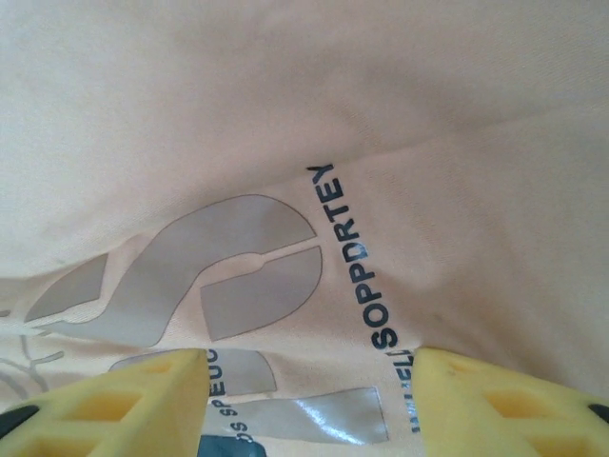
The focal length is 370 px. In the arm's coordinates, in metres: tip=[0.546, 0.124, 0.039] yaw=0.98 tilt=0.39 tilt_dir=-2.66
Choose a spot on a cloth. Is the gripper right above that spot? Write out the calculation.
Cloth: pixel (309, 190)
Spot straight below the gripper: (318, 351)
Offset right in the picture: about -0.005 m
Offset up in the picture: about 0.041 m
Picture right, in the arm's axes = (cos(yaw), sin(yaw)) = (cos(0.98), sin(0.98)) = (0.557, 0.830)
Picture up, in the arm's axes = (-sin(yaw), cos(yaw)) = (-0.830, 0.557)
Move = offset right * picture right + offset up * picture up = -0.005 * (0.557, 0.830) + 0.041 * (-0.830, 0.557) = (-0.037, 0.019) m
Goal = tip + move = (0.546, 0.124) + (-0.037, 0.019) = (0.509, 0.143) m
Distance to move = sqrt((-0.037)^2 + 0.019^2) = 0.042 m
Lined up (within 0.02 m)? 0.042 >= 0.02, so no
